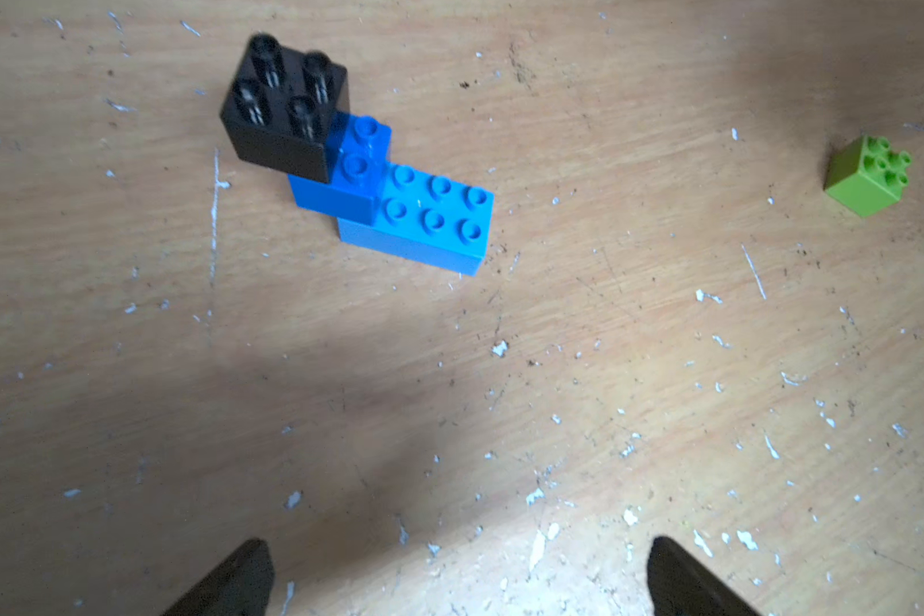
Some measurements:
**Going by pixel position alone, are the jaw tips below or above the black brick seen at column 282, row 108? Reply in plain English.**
The jaw tips appear below the black brick seen at column 282, row 108 in the photo.

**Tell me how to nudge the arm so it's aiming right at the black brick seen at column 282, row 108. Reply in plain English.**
52 mm left and 93 mm up in the end effector's frame.

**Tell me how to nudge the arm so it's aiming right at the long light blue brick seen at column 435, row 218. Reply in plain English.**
6 mm left and 57 mm up in the end effector's frame.

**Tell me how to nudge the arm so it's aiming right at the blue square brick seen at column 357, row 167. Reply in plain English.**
33 mm left and 76 mm up in the end effector's frame.

